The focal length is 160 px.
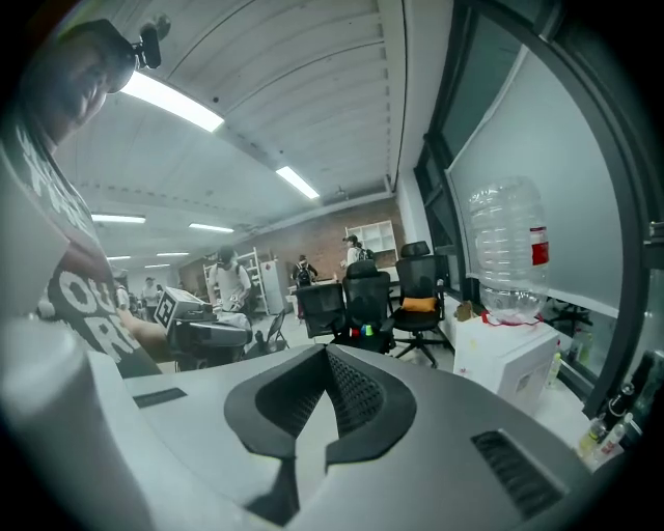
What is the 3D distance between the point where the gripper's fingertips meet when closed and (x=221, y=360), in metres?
0.245

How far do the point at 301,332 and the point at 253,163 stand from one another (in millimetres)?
2938

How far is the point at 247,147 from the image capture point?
1556 millimetres

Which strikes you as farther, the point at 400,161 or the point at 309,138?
the point at 400,161

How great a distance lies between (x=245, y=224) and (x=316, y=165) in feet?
9.510

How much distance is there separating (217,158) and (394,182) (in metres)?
3.281

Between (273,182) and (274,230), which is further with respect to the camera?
(274,230)

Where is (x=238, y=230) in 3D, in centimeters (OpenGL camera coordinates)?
(-277.1, 101.0, -418.4)

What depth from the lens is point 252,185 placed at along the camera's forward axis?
8.234ft

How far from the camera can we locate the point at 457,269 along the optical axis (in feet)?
6.408

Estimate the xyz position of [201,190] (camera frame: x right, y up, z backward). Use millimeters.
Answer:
(-2306, 1325, -2151)

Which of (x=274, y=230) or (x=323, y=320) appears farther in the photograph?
(x=274, y=230)

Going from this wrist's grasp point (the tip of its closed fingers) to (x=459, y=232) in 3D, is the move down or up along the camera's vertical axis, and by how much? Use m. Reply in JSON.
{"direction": "up", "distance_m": 0.430}

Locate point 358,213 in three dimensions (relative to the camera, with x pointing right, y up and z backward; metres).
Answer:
(0.669, 1.293, -3.771)

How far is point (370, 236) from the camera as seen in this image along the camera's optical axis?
11.753 feet

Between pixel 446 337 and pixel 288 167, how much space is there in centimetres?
291.0

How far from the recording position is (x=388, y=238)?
11.278ft

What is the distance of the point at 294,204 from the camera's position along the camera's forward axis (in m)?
3.730

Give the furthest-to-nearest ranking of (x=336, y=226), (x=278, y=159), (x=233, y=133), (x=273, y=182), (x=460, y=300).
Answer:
(x=336, y=226)
(x=273, y=182)
(x=278, y=159)
(x=460, y=300)
(x=233, y=133)

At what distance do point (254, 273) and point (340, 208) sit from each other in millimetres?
2963

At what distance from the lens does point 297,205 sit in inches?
150.67

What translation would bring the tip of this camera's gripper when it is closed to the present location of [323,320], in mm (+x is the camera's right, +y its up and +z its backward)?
(-84, -551, -1515)

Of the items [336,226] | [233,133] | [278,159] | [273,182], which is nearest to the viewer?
[233,133]

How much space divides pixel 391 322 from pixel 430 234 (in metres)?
1.994

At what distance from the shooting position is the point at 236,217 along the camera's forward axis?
3535mm

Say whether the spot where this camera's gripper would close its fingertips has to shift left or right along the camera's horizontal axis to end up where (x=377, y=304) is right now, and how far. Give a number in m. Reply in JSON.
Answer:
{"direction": "right", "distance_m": 0.443}

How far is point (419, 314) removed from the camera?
4.732ft
